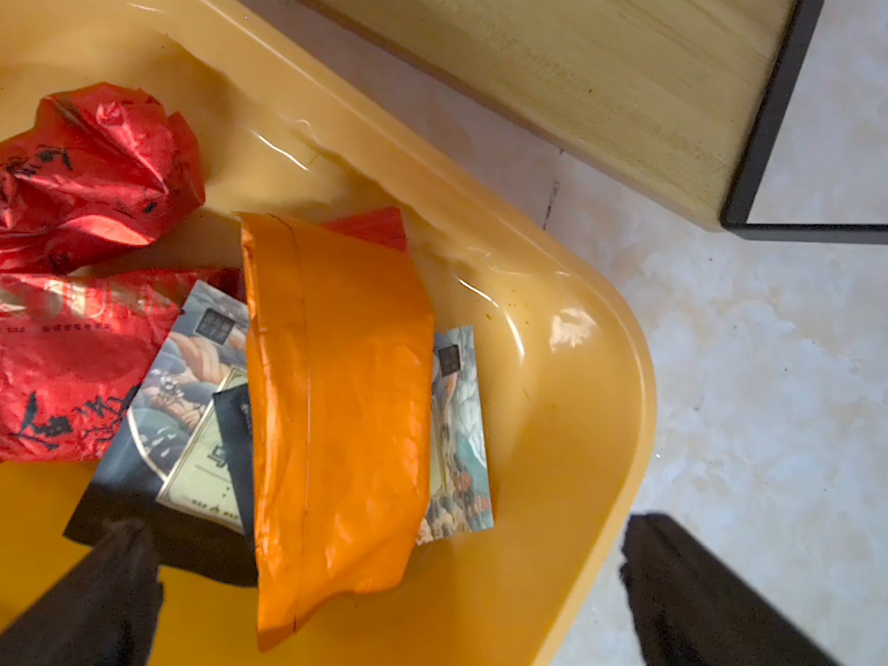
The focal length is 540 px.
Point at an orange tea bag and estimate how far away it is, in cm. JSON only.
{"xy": [337, 293], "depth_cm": 16.4}
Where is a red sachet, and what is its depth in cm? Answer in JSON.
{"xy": [85, 187], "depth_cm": 15.2}
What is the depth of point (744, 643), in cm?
7.1
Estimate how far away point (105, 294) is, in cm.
16.1
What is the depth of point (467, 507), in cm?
21.1
